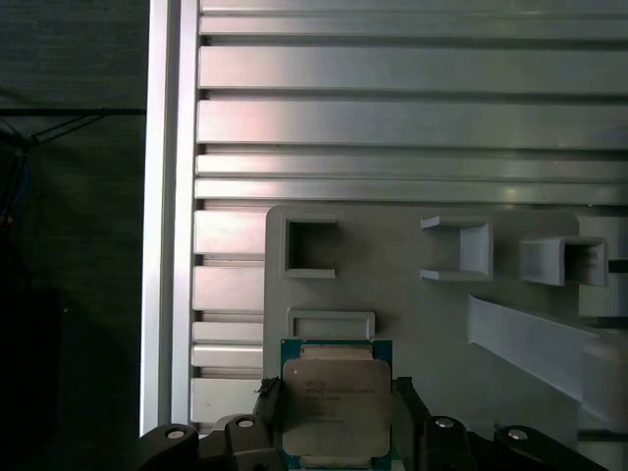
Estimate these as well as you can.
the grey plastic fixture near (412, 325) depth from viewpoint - 268 millimetres
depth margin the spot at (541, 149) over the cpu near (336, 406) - 125 millimetres
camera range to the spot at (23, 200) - 1136 millimetres
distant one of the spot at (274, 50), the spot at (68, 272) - the spot at (68, 272)
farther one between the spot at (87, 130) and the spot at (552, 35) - the spot at (87, 130)
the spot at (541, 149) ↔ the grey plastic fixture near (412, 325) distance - 156 millimetres
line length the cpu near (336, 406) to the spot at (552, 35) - 296 millimetres
